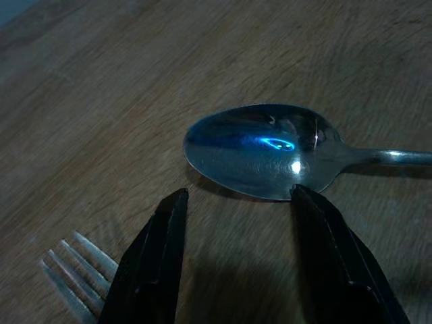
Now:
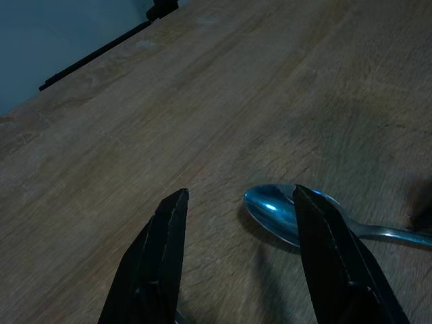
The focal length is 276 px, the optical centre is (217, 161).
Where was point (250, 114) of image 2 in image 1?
[222, 31]
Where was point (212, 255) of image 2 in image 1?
[164, 194]
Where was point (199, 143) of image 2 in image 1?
[159, 69]
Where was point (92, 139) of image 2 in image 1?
[37, 78]
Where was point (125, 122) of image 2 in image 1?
[77, 56]
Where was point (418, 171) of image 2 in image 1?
out of view
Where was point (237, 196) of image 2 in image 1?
hidden
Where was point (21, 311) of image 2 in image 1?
out of view
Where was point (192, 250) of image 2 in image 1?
[140, 190]
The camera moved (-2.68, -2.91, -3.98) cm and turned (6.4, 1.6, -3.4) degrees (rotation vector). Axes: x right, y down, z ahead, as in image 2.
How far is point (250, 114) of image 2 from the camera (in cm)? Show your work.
In image 1: (222, 31)
Lens distortion: small
Without the rotation = (222, 31) rotated by (-6.4, -1.6, 3.4) degrees = (221, 67)
Shift in y = 67 - 114 = -47 px
Pixels from centre = 67 - 161 = -94 px
Depth = (focal length × move down - pixels from centre × move ahead) / shift = (276 × (-2.91) - (-94) × (-3.98)) / (-47) = (-803.16 - 374.12) / (-47) = -1177.28 / (-47) = 25.0 cm
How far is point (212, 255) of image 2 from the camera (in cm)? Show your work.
In image 1: (164, 194)
Lens distortion: small
Without the rotation = (164, 194) rotated by (-6.4, -1.6, 3.4) degrees = (152, 223)
Shift in x = 152 - 212 = -60 px
Pixels from centre = 152 - 217 = -65 px
Depth = (focal length × move right - pixels from centre × move ahead) / shift = (276 × (-2.68) - (-65) × (-3.98)) / (-60) = (-739.68 - 258.7) / (-60) = -998.38 / (-60) = 16.6 cm
